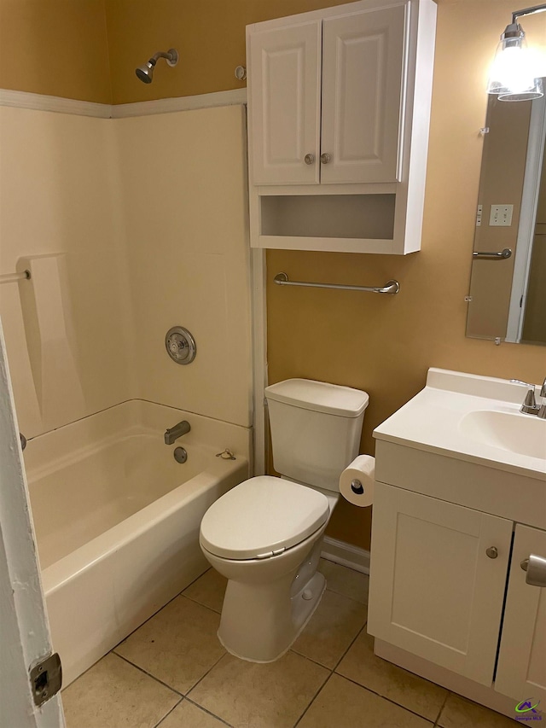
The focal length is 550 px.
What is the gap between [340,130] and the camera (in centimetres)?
166

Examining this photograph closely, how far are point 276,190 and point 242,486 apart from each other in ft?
3.40

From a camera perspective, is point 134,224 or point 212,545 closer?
point 212,545

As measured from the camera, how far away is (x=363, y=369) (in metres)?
2.04

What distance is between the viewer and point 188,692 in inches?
67.2

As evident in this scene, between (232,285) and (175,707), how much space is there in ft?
4.79

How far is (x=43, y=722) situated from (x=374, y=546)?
1172mm

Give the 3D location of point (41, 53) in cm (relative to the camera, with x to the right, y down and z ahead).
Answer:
(-87, -116, 207)

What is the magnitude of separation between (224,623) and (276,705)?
0.32m

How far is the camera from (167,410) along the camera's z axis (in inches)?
101

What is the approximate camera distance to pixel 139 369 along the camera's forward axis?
2.63m

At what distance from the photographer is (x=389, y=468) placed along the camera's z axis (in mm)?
1564

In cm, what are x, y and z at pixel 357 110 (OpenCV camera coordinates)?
(25, -74, 162)

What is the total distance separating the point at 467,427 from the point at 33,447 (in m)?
1.66

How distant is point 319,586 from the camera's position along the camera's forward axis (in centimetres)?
212

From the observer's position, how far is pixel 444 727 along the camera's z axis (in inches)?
62.6

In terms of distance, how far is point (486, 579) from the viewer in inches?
57.6

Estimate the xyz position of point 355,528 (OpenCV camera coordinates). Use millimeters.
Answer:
(334, 668, 2236)

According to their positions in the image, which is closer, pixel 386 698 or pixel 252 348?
pixel 386 698

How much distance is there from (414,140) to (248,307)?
0.89 meters

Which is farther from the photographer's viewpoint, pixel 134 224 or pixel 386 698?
pixel 134 224
